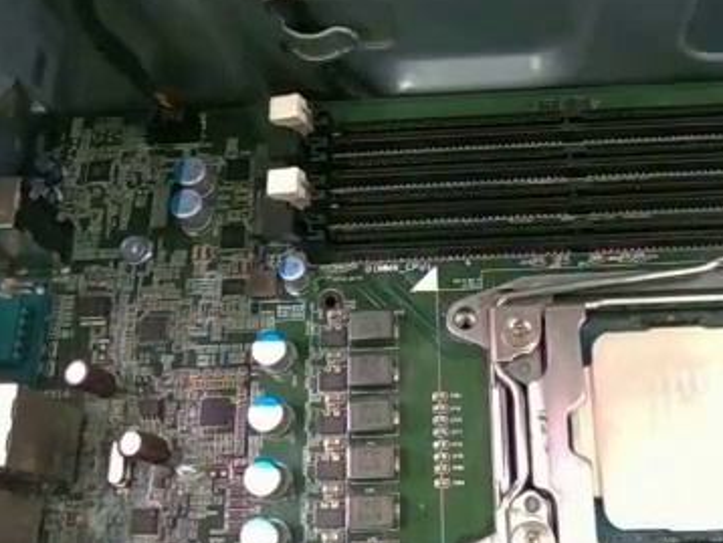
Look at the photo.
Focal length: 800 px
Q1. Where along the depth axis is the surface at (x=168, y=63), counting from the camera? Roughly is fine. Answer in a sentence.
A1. It's about 20cm away.

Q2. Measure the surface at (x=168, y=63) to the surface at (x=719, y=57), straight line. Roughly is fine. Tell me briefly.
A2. roughly 14cm

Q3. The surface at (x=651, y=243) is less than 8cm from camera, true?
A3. no

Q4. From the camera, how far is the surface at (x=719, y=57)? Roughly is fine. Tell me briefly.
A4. Depth: 19cm.

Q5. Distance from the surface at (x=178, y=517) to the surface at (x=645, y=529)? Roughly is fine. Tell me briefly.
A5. Just about 10cm.

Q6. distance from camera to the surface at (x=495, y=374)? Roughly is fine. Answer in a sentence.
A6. I'd say 18cm.

